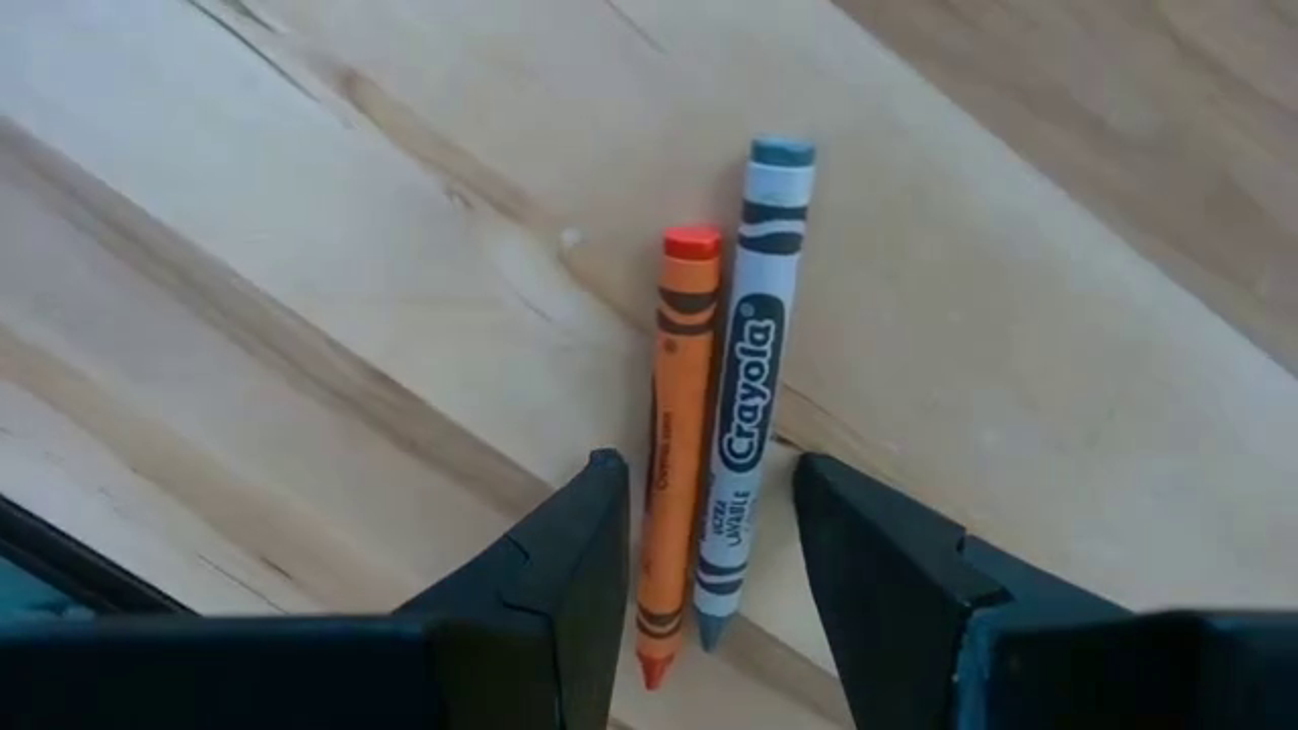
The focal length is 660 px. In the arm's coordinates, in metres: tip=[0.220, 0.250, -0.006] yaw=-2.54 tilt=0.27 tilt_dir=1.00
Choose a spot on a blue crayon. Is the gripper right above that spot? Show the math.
Blue crayon: at (747, 376)
Going straight down, the gripper lands at: (725, 476)
Gap right in the image ≈ 0.003 m
Gap up in the image ≈ 0.021 m
Image right, in the arm's axes = (cos(yaw), sin(yaw)) = (cos(-2.54), sin(-2.54)) = (-0.824, -0.566)
Image up, in the arm's axes = (-sin(yaw), cos(yaw)) = (0.566, -0.824)
Move = gap right * image right + gap up * image up = 0.003 * (-0.824, -0.566) + 0.021 * (0.566, -0.824) = (0.009, -0.019) m
Goal = tip + move = (0.220, 0.250) + (0.009, -0.019) = (0.229, 0.231) m
Length of the move = sqrt(0.009^2 + (-0.019)^2) = 0.021 m
Lined up (within 0.02 m)? 0.021 >= 0.02, so no
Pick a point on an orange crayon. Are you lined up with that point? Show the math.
Orange crayon: at (670, 436)
Going straight down, the gripper lands at: (725, 476)
Gap right in the image ≈ -0.008 m
Gap up in the image ≈ 0.009 m
Image right, in the arm's axes = (cos(yaw), sin(yaw)) = (cos(-2.54), sin(-2.54)) = (-0.824, -0.566)
Image up, in the arm's axes = (-sin(yaw), cos(yaw)) = (0.566, -0.824)
Move = gap right * image right + gap up * image up = -0.008 * (-0.824, -0.566) + 0.009 * (0.566, -0.824) = (0.012, -0.003) m
Goal = tip + move = (0.220, 0.250) + (0.012, -0.003) = (0.232, 0.247) m
Length of the move = sqrt(0.012^2 + (-0.003)^2) = 0.012 m
Lined up (within 0.02 m)? 0.012 < 0.02, so yes
